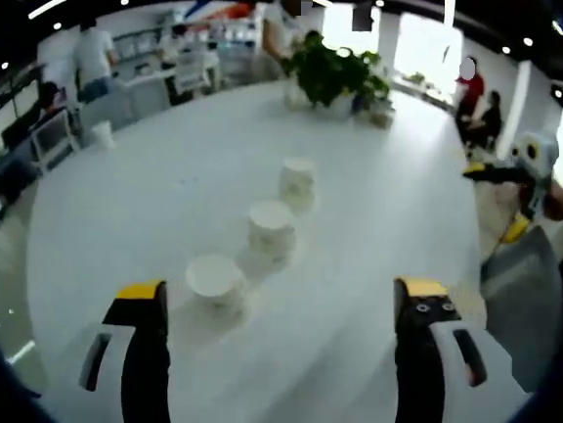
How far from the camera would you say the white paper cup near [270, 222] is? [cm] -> 23.0
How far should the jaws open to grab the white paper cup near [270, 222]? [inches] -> 2.1
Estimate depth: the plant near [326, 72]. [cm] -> 56.6
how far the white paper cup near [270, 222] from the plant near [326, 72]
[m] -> 0.559
